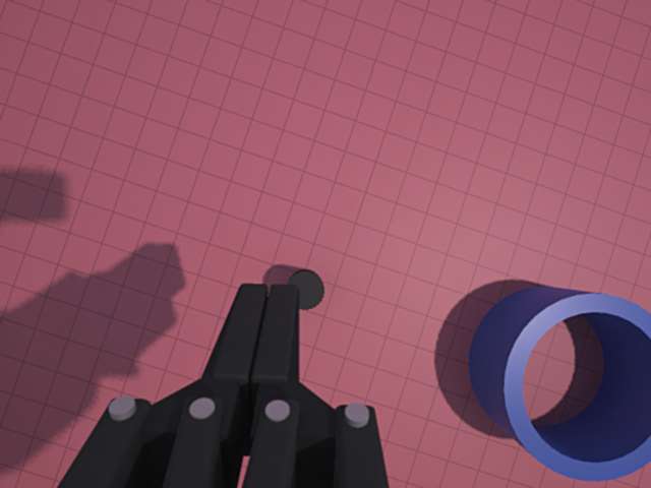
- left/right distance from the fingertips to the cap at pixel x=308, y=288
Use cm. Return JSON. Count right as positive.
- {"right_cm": 0.7}
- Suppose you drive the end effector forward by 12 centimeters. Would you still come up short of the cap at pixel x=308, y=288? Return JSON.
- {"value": false}
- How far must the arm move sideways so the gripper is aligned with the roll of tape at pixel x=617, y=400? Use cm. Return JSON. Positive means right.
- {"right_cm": 18.5}
